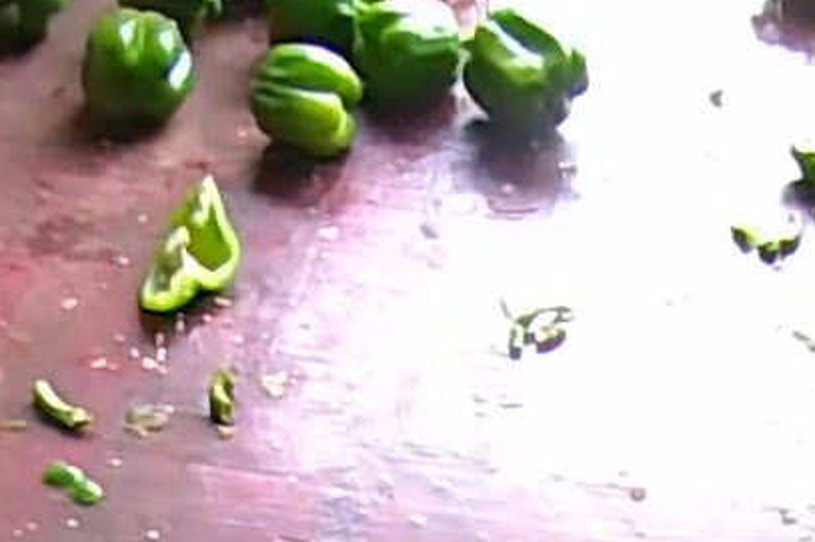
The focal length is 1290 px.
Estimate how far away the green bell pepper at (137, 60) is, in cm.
91.0
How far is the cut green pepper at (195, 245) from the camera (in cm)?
78.1
